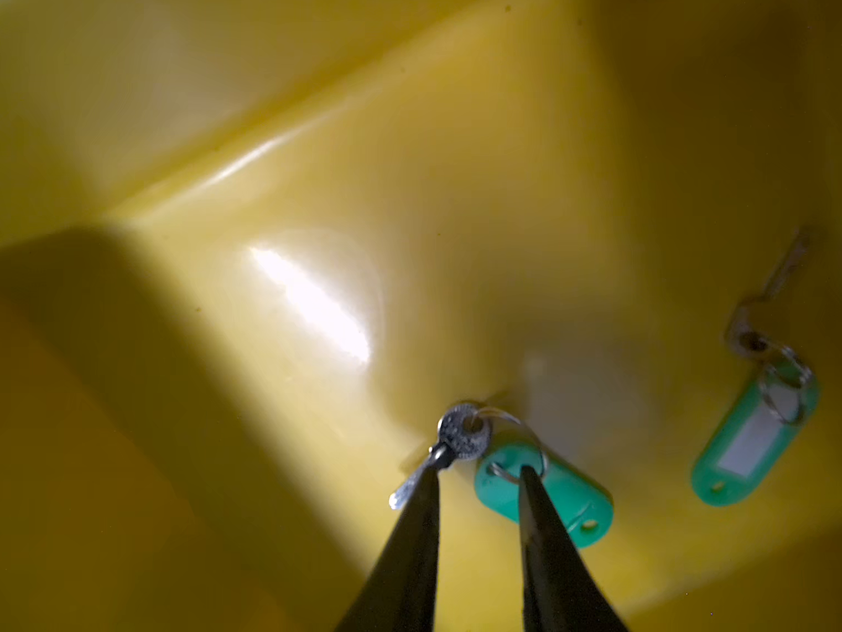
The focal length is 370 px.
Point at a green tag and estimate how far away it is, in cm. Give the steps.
Position in the image: (753, 436)
Opposite edges: (707, 503), (800, 371)
Size in pixels = √((800 - 707)² + (503 - 371)²) = 161 px
Actual size ≈ 4.8 cm
Distance = focal length · actual size / size in pixels = 370 · 4.8 / 161 = 11.0 cm
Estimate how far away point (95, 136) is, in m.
0.08
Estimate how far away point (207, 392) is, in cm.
9.8
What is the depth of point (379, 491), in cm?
11.0
